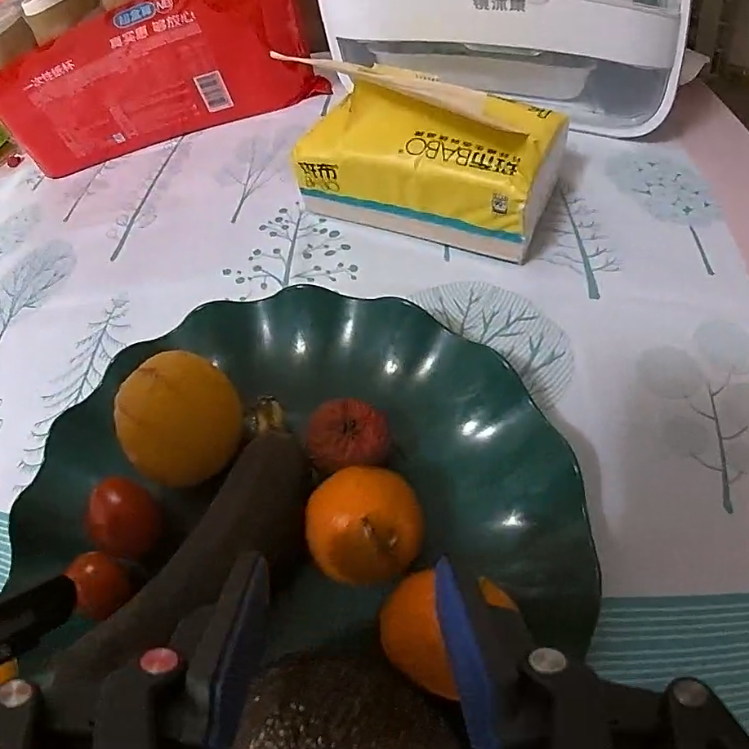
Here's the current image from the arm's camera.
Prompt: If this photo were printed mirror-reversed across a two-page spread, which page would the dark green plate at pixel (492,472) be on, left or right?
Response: left

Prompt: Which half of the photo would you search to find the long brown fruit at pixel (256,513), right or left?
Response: left

